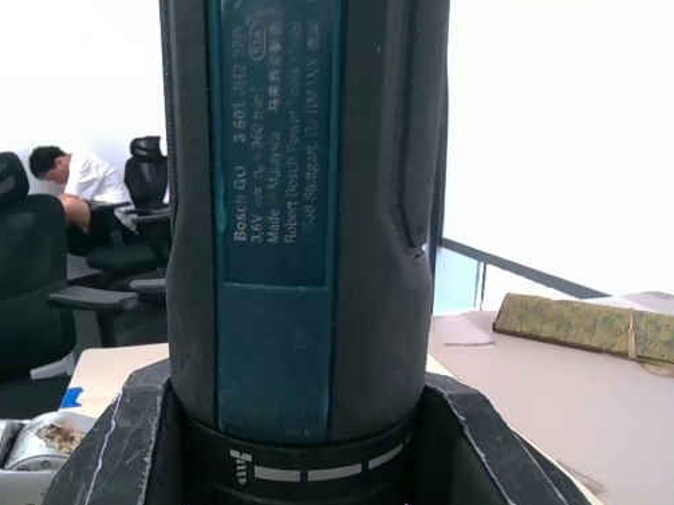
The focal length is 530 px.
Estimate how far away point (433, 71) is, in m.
0.062
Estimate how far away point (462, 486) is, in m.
0.067
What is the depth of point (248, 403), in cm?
6.8
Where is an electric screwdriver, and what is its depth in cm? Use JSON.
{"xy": [304, 103], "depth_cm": 5.8}
